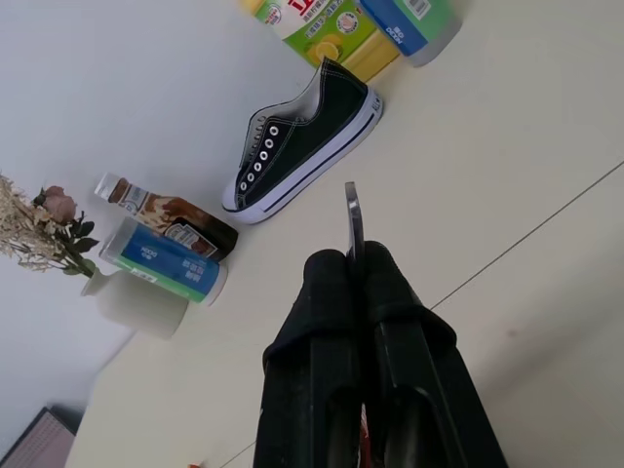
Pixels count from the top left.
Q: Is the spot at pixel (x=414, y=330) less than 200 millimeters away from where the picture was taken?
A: Yep.
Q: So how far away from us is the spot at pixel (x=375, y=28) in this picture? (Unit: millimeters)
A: 415 millimeters, roughly.
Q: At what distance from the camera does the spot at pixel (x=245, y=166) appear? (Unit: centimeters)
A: I'd say 52.2 centimeters.
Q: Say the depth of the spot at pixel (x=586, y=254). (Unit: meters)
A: 0.175 meters.
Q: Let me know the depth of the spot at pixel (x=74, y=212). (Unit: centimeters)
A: Looks like 54.2 centimeters.
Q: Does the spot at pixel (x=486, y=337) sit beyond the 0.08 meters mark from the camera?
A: Yep.
